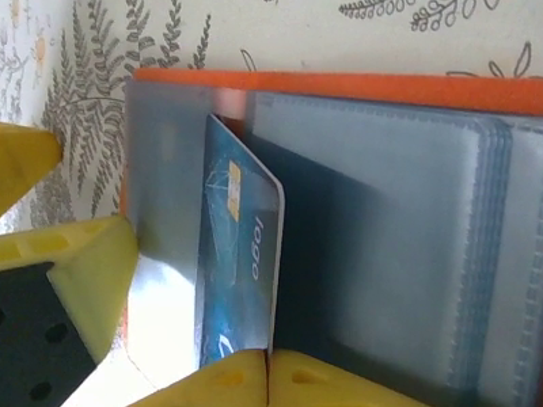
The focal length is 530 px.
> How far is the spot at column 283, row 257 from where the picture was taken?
11.3 cm
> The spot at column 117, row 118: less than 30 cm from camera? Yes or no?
yes
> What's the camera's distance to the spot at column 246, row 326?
10.8 cm
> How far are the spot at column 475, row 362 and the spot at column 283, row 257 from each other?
4.5 cm
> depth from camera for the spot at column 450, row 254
7.9 cm
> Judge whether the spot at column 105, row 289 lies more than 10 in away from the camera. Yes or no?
no
